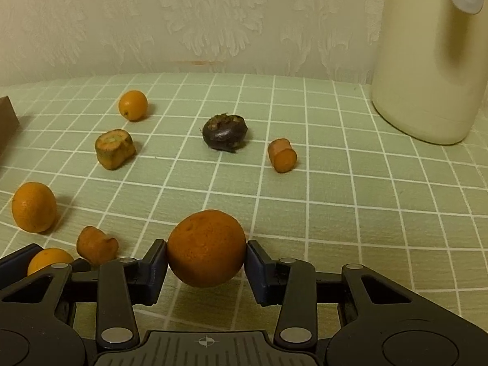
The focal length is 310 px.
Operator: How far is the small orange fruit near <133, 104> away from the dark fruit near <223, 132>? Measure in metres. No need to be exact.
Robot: They're about 0.11 metres apart.
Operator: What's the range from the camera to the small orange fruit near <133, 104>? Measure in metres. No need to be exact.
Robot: Somewhere near 0.31 metres.
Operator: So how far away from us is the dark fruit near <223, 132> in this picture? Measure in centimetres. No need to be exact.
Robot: 26 centimetres from the camera.
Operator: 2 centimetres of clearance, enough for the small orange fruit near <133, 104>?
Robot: No
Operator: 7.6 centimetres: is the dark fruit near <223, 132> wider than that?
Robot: No
